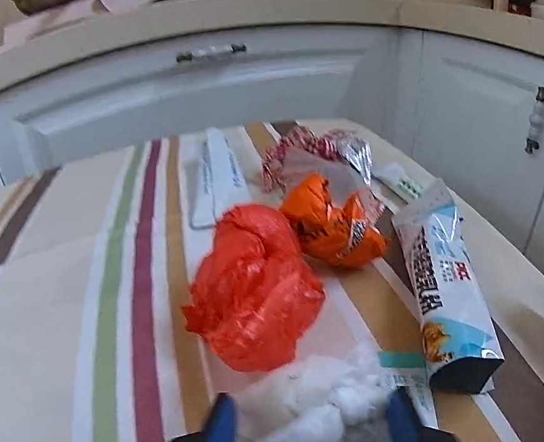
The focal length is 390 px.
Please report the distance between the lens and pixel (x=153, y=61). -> 57.3 centimeters
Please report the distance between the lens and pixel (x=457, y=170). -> 71.5 centimeters
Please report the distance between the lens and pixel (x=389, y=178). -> 27.9 centimeters
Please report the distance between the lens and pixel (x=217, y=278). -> 14.7 centimeters
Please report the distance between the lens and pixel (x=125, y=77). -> 56.5 centimeters
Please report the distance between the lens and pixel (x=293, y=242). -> 17.1 centimeters
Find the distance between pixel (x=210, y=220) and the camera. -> 25.0 centimeters
